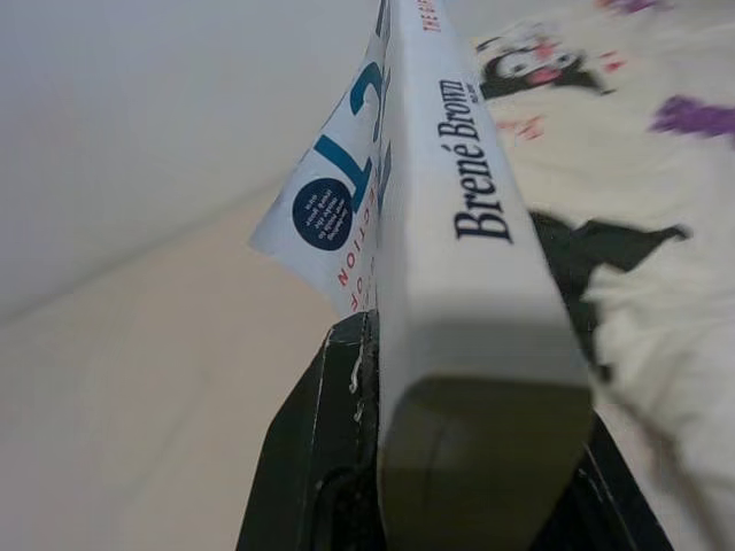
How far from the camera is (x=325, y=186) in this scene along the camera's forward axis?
0.166 metres

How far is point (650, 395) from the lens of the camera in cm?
33.4

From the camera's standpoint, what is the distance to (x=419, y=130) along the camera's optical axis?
0.073m

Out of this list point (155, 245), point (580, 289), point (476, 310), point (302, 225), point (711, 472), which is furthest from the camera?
point (155, 245)

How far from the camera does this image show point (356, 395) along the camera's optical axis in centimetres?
6.7

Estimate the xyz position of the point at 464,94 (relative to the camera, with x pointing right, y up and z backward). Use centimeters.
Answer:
(1.8, 3.3, -8.5)

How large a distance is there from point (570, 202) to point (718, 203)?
130 mm

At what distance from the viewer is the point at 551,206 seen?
1.642 ft

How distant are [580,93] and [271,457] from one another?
2.354 ft

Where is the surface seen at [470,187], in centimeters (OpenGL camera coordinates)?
(1.5, 1.3, -6.6)

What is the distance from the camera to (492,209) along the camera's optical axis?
65mm

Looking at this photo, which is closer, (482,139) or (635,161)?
(482,139)

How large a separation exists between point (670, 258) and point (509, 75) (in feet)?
1.482

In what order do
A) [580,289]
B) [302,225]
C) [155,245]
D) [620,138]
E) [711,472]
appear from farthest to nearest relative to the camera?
1. [155,245]
2. [620,138]
3. [580,289]
4. [711,472]
5. [302,225]

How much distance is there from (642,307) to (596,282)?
0.150 ft

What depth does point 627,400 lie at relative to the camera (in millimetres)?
358

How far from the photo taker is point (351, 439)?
0.204 feet

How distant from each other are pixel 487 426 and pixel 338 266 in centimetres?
12.1

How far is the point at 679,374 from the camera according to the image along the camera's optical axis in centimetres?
31.8

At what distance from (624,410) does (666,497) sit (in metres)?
0.067

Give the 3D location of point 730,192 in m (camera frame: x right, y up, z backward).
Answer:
(0.348, 0.081, -0.441)

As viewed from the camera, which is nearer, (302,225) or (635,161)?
(302,225)

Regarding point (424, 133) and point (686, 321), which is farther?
point (686, 321)
